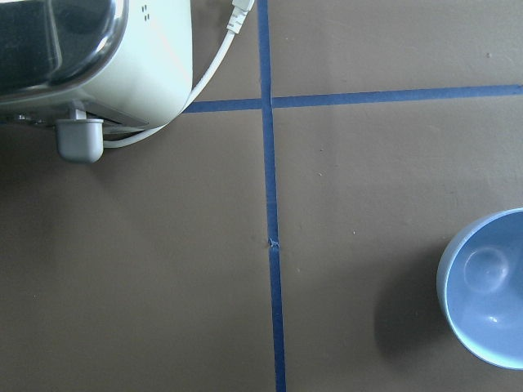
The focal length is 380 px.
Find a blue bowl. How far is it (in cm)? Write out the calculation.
Pixel: (480, 271)
Opposite edges: (480, 219), (480, 358)
Size in pixels = 358 − 219 = 139 px
Physical size ≈ 11.6 cm
Depth = focal length × physical size / size in pixels = 380 × 11.6 / 139 = 31.7 cm
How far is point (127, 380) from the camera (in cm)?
37.0
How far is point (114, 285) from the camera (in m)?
0.36
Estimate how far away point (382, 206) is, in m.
0.35
